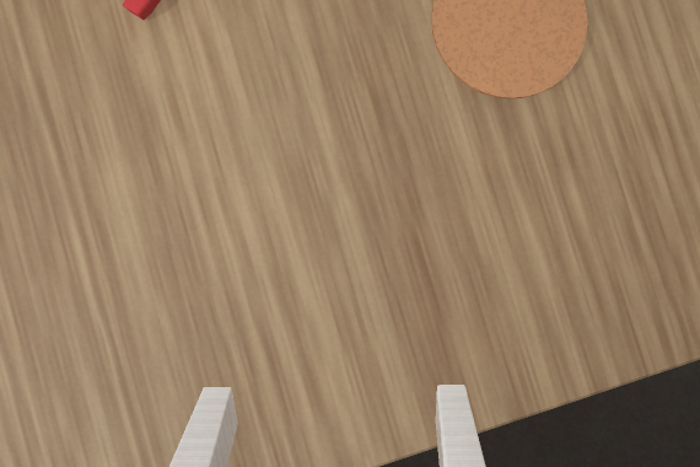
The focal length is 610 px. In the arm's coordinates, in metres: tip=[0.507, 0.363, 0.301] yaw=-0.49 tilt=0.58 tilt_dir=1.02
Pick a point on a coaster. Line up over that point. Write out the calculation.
Coaster: at (509, 21)
Spot straight below the gripper: (351, 279)
Error right in the image ≈ 0.091 m
Error up in the image ≈ 0.147 m
Image right, in the arm's axes = (cos(yaw), sin(yaw)) = (cos(-0.49), sin(-0.49)) = (0.882, -0.471)
Image up, in the arm's axes = (-sin(yaw), cos(yaw)) = (0.471, 0.882)
Move = error right × image right + error up × image up = 0.091 × (0.882, -0.471) + 0.147 × (0.471, 0.882) = (0.149, 0.087) m
New position = tip + move = (0.507, 0.363) + (0.149, 0.087) = (0.656, 0.450) m
Distance to move = √(0.149² + 0.087²) = 0.173 m
Lined up before the move (within 0.02 m)? 0.173 ≥ 0.02, so no
